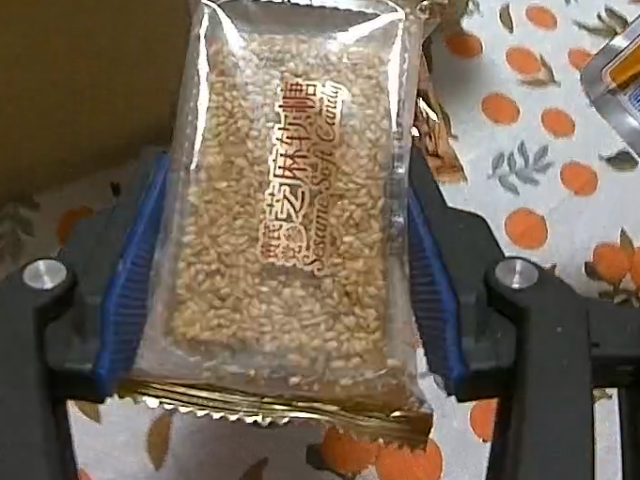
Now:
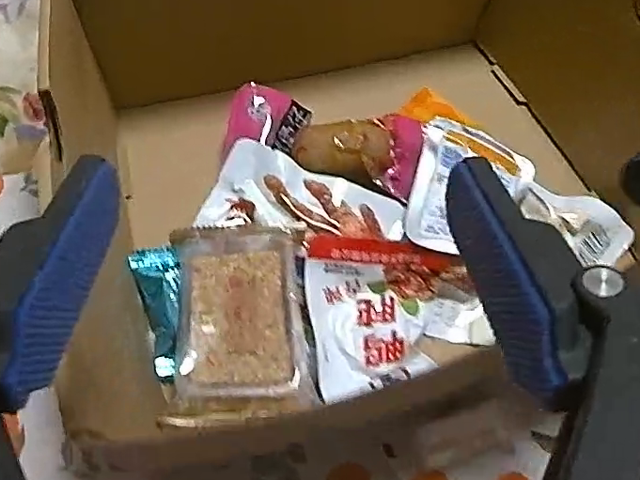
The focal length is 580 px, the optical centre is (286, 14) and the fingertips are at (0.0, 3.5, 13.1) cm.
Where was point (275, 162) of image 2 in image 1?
out of view
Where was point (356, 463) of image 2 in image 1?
[85, 206]
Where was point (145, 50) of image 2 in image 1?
out of view
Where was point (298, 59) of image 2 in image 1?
out of view
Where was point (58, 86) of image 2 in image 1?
out of view
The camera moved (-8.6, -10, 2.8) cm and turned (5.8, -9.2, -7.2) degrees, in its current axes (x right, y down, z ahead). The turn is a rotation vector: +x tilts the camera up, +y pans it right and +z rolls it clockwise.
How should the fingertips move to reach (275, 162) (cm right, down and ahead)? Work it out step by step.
Same point in image 1: out of view, so can't triangulate
Estimated depth ≈ 28.9 cm
Right of the camera = (x − centre x) × depth / focal length = (275 − 286) × 28.9 / 580 = -0.5 cm
Down from the camera = (y − centre y) × depth / focal length = (162 − 14) × 28.9 / 580 = 7.4 cm
From the fingertips = (right, down, depth) − fingertips = (-0.5, 7.4, 28.9) − (0.0, 3.5, 13.1) = (-0.5, 3.9, 15.8) cm
Would the fingertips close on that exact spot? no
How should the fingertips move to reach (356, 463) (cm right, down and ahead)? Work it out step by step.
Same point in image 1: (85, 206)
Lens distortion: too large to triangulate
Estimated depth ≈ 19.3 cm
Right of the camera ≈ 3.0 cm
Down from the camera ≈ 19.4 cm
From the fingertips = (right, down, depth) − fingertips = (3.0, 19.4, 19.3) − (0.0, 3.5, 13.1) = (3.0, 15.9, 6.2) cm
Would the fingertips close on that exact spot? no
